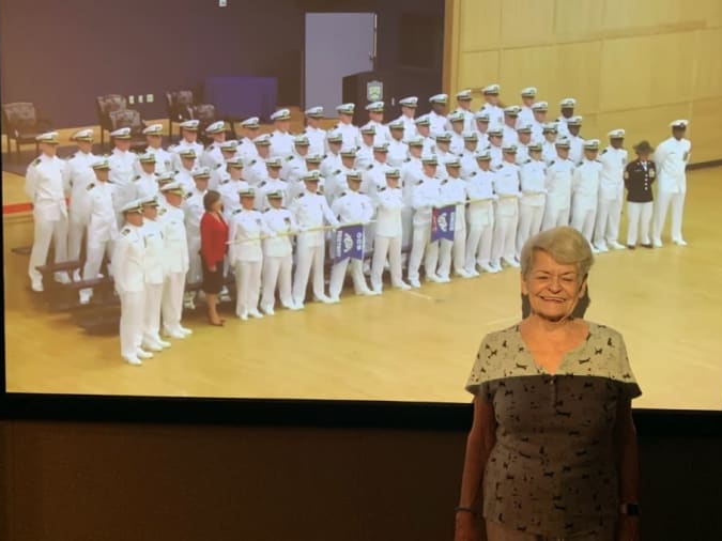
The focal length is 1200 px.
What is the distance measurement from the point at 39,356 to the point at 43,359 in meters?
0.02

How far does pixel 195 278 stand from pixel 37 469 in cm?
79

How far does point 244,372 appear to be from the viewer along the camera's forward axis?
3816 mm

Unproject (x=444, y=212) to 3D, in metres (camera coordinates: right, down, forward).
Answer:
(0.29, -0.20, 4.14)

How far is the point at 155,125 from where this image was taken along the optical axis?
3765 mm

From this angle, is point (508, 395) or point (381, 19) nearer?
point (508, 395)

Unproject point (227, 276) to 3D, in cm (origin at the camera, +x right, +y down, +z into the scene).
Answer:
(-44, 2, 393)

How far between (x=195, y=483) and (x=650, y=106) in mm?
1874

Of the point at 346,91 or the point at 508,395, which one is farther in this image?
the point at 346,91

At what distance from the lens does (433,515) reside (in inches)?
150

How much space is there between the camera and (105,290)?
12.7ft

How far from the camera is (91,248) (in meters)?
3.90

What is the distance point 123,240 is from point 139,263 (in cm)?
9

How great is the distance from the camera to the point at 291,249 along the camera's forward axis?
401cm

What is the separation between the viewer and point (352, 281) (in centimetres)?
403

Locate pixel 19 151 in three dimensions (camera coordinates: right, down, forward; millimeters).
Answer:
(-1045, -365, 3663)

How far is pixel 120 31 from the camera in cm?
376

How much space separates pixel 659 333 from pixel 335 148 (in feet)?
4.00

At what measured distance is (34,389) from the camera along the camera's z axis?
3799 mm

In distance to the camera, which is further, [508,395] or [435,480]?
[435,480]

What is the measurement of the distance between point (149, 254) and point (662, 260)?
1677 millimetres
